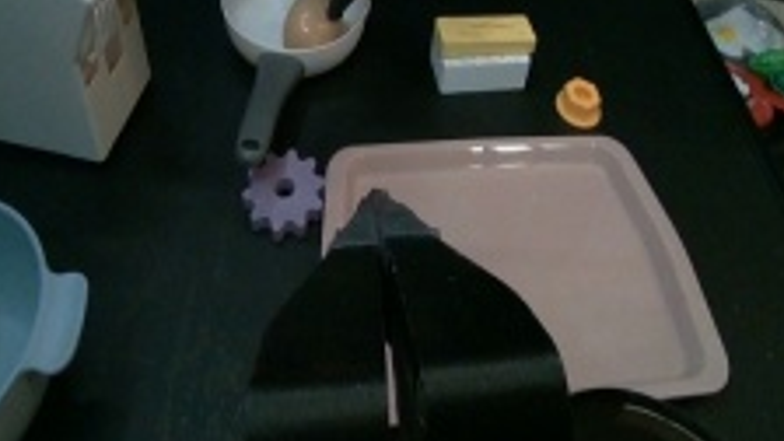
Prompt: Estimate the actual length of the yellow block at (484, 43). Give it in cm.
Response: 7.5 cm

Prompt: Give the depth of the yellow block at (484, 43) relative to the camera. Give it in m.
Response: 0.401 m

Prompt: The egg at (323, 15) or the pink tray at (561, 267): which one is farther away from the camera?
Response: the egg

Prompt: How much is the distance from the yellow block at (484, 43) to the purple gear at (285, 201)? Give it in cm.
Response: 17.0 cm

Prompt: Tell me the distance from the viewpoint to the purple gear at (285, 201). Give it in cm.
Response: 34.0 cm

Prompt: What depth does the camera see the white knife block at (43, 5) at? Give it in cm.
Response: 29.7 cm

